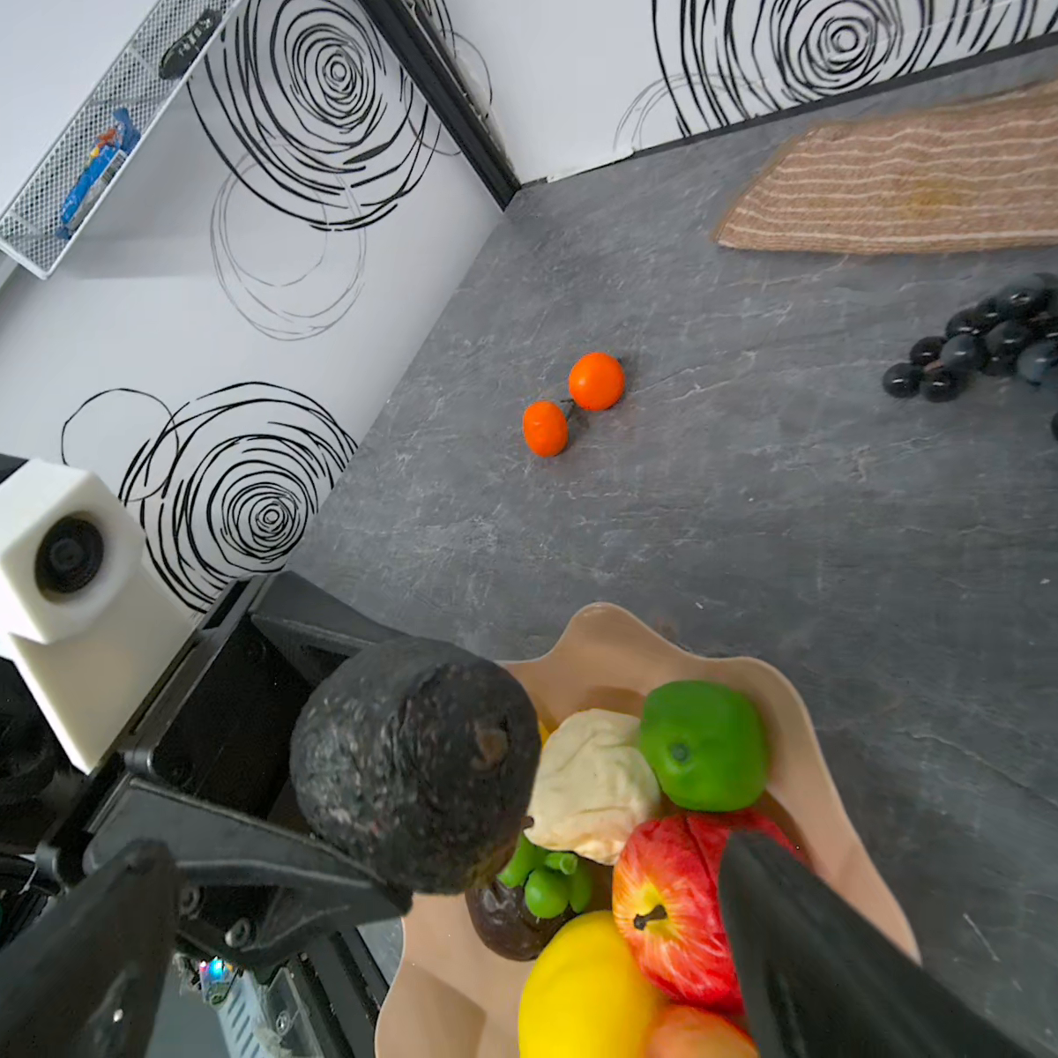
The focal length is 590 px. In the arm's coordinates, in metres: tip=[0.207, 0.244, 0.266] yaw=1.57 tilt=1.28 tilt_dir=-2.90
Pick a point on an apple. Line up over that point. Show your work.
Apple: at (667, 912)
Going straight down, the gripper lands at: (835, 993)
Error right in the picture ≈ -0.032 m
Error up in the picture ≈ 0.020 m
Picture right, in the arm's axes = (cos(yaw), sin(yaw)) = (cos(1.57), sin(1.57)) = (0.001, 1.000)
Picture up, in the arm's axes = (-sin(yaw), cos(yaw)) = (-1.000, 0.001)
Move = error right × picture right + error up × picture up = -0.032 × (0.001, 1.000) + 0.020 × (-1.000, 0.001) = (-0.020, -0.032) m
New position = tip + move = (0.207, 0.244) + (-0.020, -0.032) = (0.187, 0.212) m
Length of the move = √((-0.020)² + (-0.032)²) = 0.038 m
Lined up already (within 0.02 m)? 0.038 ≥ 0.02, so no
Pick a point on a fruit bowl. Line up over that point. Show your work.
Fruit bowl: at (450, 1011)
Going straight down, the gripper lands at: (835, 993)
Error right in the picture ≈ -0.171 m
Error up in the picture ≈ 0.002 m
Picture right, in the arm's axes = (cos(yaw), sin(yaw)) = (cos(1.57), sin(1.57)) = (0.001, 1.000)
Picture up, in the arm's axes = (-sin(yaw), cos(yaw)) = (-1.000, 0.001)
Move = error right × picture right + error up × picture up = -0.171 × (0.001, 1.000) + 0.002 × (-1.000, 0.001) = (-0.002, -0.171) m
New position = tip + move = (0.207, 0.244) + (-0.002, -0.171) = (0.205, 0.073) m
Length of the move = √((-0.002)² + (-0.171)²) = 0.171 m
Lined up already (within 0.02 m)? 0.171 ≥ 0.02, so no
